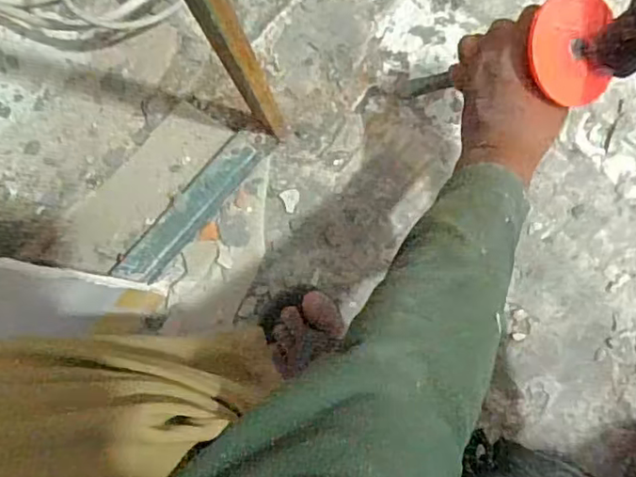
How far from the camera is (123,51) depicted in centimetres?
69.1

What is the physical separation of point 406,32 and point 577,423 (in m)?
0.441

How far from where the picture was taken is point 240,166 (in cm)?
63.4

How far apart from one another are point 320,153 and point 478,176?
25.3 centimetres

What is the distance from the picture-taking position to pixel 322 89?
658mm

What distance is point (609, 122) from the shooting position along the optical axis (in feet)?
2.038

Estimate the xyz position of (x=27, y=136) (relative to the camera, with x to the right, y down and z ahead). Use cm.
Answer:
(-32.9, -11.4, 70.1)

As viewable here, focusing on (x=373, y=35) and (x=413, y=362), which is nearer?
(x=413, y=362)

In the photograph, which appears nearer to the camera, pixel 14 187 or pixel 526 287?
pixel 526 287

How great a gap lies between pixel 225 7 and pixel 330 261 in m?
0.313

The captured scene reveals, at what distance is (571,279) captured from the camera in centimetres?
60.6

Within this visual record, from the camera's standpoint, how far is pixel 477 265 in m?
0.372

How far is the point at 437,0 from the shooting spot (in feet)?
2.172

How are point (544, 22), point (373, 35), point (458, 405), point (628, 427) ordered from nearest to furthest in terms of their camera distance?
point (458, 405) → point (544, 22) → point (628, 427) → point (373, 35)

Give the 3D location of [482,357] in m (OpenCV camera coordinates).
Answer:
(0.097, 0.070, 0.349)

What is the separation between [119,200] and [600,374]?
1.735 feet

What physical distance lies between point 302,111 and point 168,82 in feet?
0.504

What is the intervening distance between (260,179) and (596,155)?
0.345 metres

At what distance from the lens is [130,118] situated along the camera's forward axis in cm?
68.6

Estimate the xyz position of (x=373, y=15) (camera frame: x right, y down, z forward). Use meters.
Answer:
(0.061, -0.237, 0.667)

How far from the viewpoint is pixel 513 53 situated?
0.442m

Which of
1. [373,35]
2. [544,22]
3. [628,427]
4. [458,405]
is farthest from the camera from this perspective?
[373,35]

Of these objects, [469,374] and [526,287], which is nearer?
[469,374]
